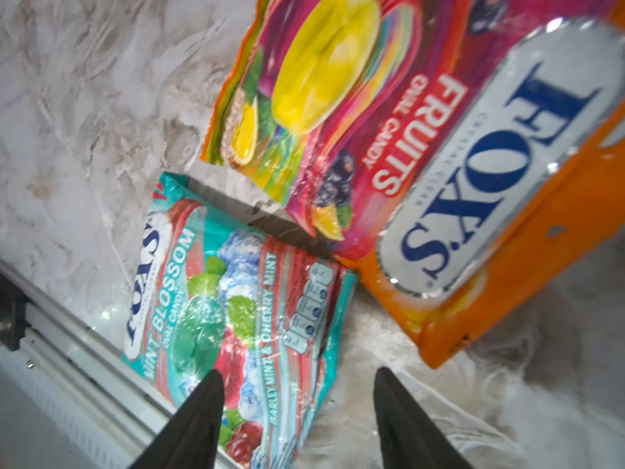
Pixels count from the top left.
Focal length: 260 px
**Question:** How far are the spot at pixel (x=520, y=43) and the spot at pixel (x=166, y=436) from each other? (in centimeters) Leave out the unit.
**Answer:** 14.9

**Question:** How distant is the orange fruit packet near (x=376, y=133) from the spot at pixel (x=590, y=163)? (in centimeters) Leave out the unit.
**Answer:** 6.8

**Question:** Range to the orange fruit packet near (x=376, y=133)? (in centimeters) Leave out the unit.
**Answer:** 10.4

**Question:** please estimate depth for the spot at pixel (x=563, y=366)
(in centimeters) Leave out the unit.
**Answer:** 11.8

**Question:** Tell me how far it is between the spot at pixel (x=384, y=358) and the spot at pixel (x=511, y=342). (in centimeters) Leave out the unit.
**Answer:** 5.8

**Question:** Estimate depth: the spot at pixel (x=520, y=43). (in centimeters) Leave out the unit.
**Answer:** 8.9

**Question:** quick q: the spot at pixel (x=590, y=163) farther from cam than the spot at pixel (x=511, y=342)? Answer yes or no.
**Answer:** No

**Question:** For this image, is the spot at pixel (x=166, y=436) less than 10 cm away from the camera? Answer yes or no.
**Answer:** Yes

